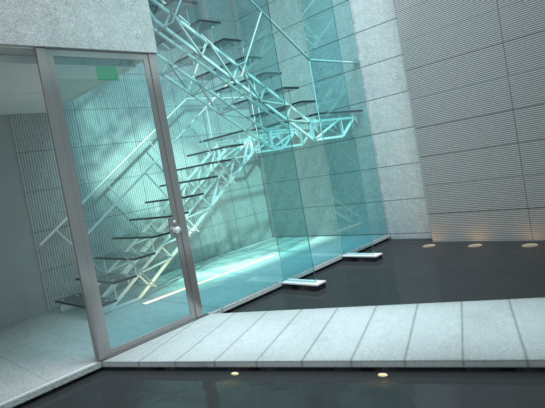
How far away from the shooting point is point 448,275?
12.5ft

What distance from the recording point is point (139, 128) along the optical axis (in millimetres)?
3424

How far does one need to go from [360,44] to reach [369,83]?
18.7 inches

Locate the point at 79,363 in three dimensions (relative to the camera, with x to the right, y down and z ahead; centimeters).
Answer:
(-126, 115, 309)

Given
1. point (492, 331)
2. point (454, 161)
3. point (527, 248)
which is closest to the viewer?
point (492, 331)

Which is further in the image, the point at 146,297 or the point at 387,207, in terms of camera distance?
the point at 387,207

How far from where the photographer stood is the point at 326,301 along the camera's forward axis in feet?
12.1

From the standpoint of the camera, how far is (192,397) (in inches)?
96.6

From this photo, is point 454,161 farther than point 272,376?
Yes

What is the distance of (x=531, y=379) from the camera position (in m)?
2.06

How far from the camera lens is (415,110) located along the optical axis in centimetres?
502

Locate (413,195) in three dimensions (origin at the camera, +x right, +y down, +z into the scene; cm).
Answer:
(161, 9, 538)

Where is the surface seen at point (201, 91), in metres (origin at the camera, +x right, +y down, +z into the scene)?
(-0.58, -0.79, 3.86)

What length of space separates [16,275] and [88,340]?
4.95 ft

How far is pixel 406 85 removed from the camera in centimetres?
524

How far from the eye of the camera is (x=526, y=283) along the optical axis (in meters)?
3.29

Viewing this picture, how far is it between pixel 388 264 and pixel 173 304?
2.09 meters

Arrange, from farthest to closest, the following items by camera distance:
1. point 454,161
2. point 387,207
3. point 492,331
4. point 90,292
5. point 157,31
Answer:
1. point 387,207
2. point 454,161
3. point 157,31
4. point 90,292
5. point 492,331

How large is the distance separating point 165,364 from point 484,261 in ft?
9.00

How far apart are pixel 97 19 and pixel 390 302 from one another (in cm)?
286

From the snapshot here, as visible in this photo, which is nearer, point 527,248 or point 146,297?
point 146,297

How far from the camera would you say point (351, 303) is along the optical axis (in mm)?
3536

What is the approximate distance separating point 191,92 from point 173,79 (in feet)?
0.61
